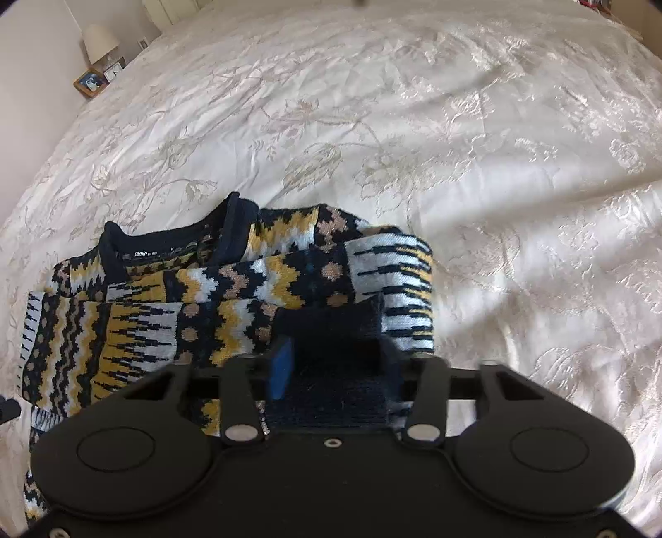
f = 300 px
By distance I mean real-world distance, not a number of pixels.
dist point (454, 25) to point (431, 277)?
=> 19.3in
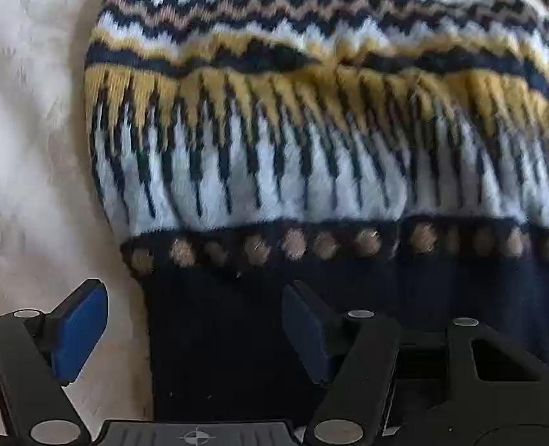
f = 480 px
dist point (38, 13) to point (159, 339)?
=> 7.9in
